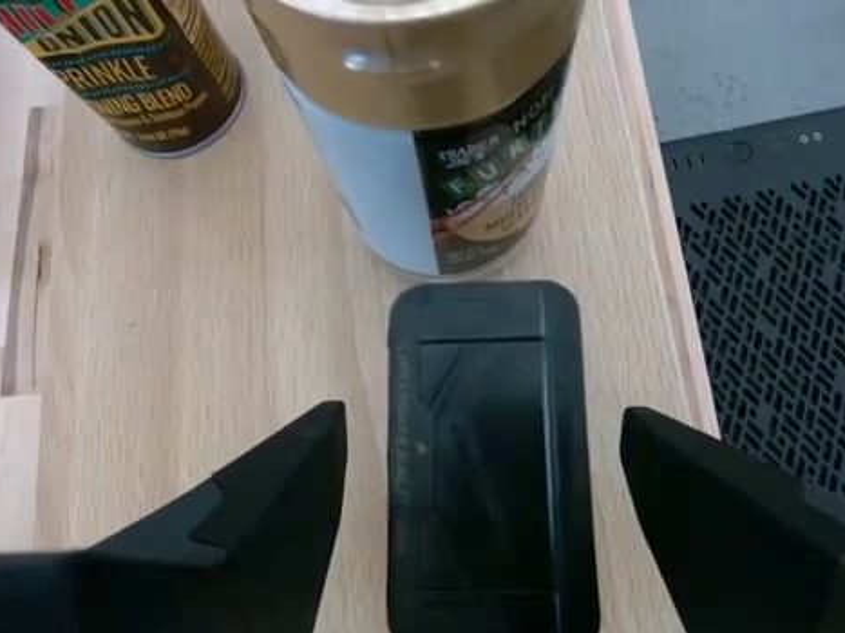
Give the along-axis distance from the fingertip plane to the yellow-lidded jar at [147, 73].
Roughly 3.5 inches

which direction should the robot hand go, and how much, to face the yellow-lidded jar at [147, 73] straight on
3.7 inches left, then 2.6 inches up

